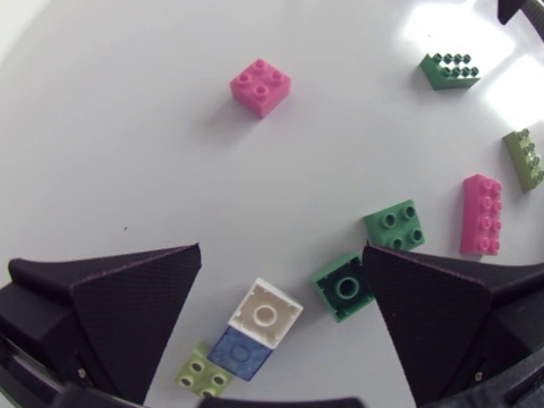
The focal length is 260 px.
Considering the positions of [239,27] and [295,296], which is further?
[239,27]

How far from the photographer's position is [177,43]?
191mm

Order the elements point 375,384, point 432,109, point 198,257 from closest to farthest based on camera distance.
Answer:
point 198,257
point 375,384
point 432,109

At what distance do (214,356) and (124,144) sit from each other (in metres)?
0.167

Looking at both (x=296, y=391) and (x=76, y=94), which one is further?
(x=76, y=94)

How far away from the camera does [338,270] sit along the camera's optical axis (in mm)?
145

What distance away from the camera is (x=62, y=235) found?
0.542ft

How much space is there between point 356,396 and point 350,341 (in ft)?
0.171

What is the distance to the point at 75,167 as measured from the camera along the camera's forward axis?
174 mm

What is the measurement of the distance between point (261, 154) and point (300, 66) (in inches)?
3.29

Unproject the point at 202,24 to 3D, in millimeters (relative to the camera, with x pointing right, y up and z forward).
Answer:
(-68, 168, 194)

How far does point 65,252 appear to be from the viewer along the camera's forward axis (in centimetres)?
16.3

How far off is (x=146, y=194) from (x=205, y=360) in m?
0.120

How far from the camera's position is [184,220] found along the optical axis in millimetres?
168

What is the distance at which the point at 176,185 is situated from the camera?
0.563ft

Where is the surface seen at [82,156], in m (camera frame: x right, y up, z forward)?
(-0.164, 0.037, 0.175)

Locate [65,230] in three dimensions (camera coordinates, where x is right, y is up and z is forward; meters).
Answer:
(-0.175, -0.027, 0.166)

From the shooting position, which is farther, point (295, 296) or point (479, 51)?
point (479, 51)

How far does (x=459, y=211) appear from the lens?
0.554ft

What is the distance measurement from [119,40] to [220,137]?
175 mm

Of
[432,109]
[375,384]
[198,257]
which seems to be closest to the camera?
[198,257]

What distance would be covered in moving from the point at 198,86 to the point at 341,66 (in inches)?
4.67

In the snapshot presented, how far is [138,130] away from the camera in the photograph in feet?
0.584
